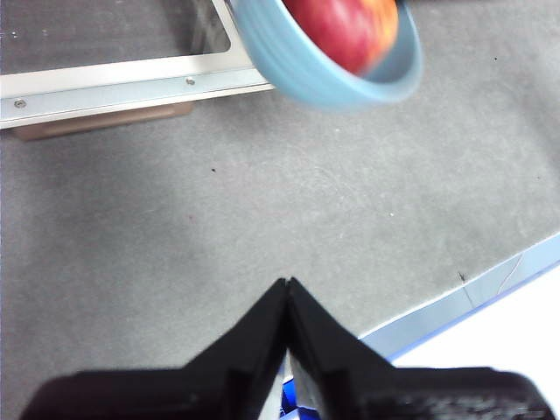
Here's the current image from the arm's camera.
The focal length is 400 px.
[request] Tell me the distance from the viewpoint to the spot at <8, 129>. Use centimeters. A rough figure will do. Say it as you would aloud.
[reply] Thirty centimetres.
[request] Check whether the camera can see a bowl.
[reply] Yep.
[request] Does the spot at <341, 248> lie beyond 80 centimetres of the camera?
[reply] Nope.
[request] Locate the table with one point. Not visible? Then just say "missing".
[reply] <220, 220>
